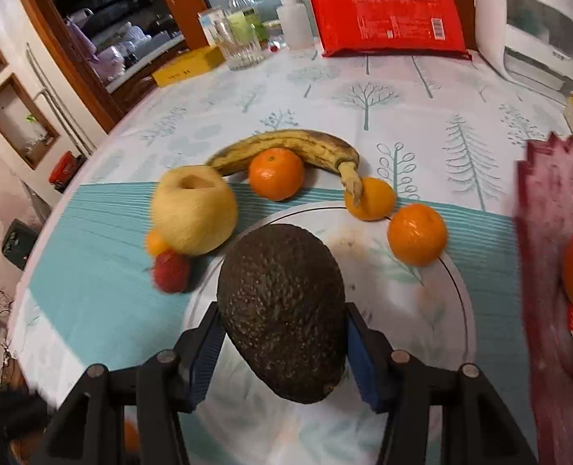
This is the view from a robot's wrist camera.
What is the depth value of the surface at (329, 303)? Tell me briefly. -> About 9.2 cm.
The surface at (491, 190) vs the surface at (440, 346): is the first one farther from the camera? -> Yes.
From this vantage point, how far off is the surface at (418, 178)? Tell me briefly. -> Roughly 19.2 cm.
